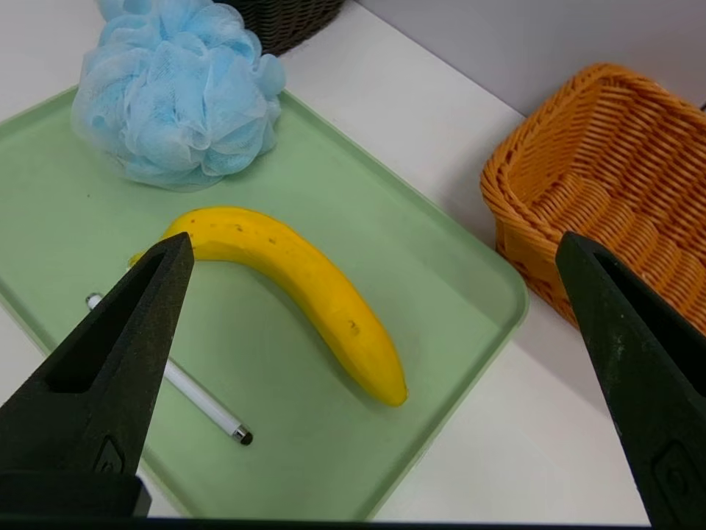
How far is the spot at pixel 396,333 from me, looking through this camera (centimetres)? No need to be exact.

33

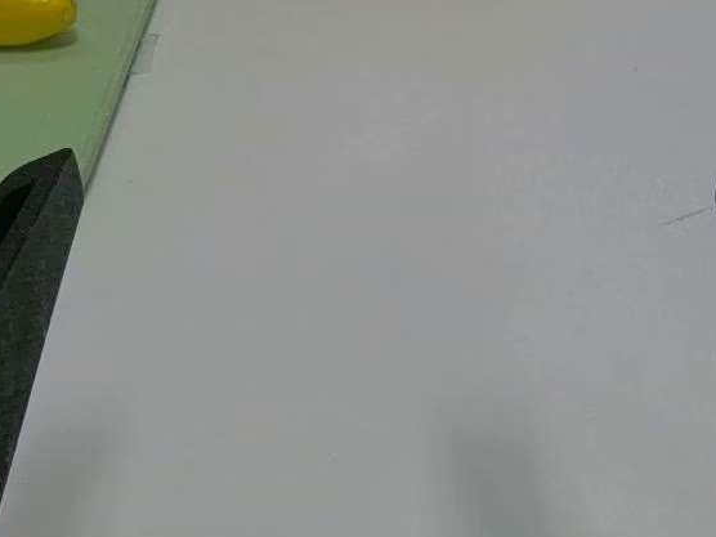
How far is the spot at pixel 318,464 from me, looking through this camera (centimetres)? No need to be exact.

21

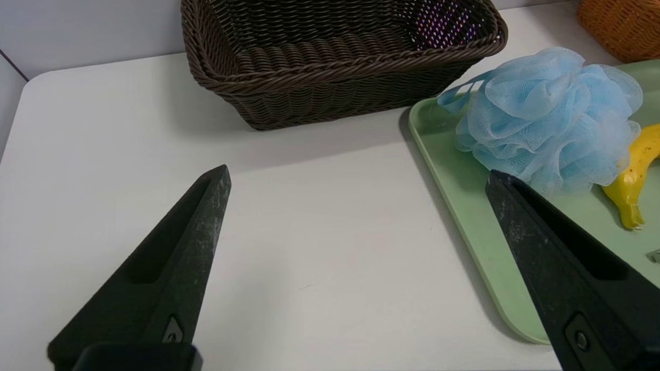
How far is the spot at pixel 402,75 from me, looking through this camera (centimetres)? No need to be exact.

33

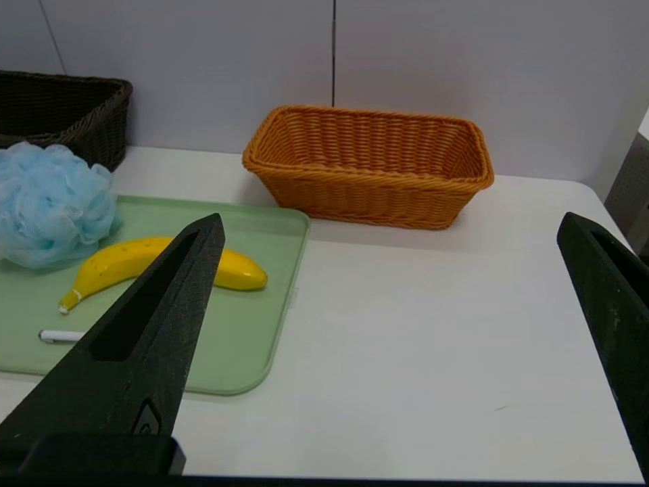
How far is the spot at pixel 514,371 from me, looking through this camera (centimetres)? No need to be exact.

38

